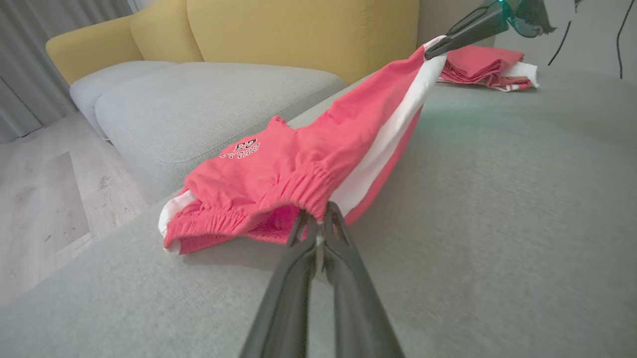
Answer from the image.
how far the yellow backrest at (298, 30) from the spot at pixel (551, 124) 29.2 in
how far past the spot at pixel (551, 124) is the yellow backrest at (298, 30), depth-wise 19.4 in
Which is further off, the spot at pixel (537, 117) or the spot at pixel (450, 212)? The spot at pixel (537, 117)
Find out if the spot at pixel (435, 47) is farther than 30 in from the camera
Yes or no? No
